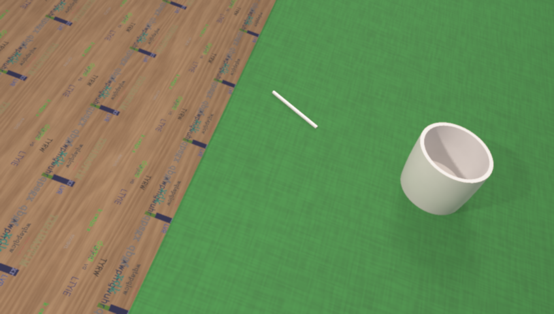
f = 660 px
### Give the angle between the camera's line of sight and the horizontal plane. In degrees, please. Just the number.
47

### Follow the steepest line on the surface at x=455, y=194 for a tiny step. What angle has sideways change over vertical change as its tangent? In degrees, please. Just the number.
2

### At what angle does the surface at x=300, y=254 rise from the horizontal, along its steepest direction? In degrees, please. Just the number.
0

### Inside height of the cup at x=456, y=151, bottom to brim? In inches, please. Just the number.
1.7

